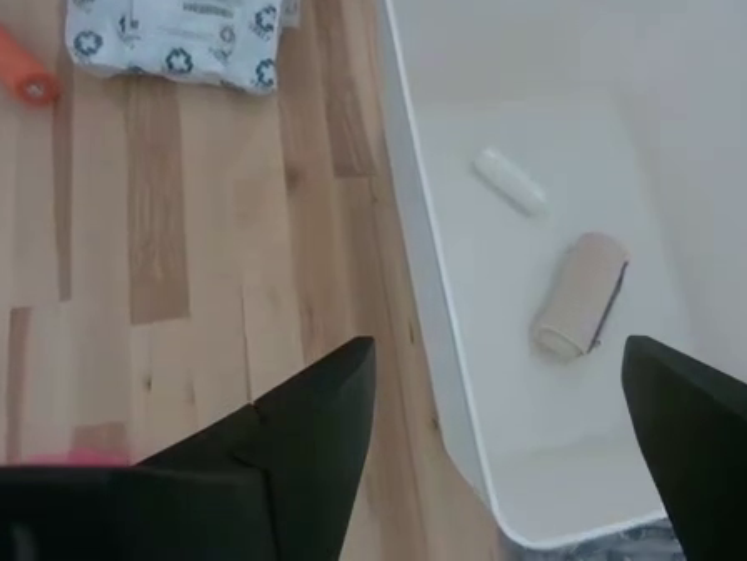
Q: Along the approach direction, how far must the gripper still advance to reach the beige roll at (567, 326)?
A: Still 31.7 cm.
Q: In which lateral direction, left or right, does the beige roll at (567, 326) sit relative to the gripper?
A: Right.
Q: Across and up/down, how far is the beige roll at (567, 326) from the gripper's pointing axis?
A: The gripper should go 9.1 cm right and 15.5 cm down.
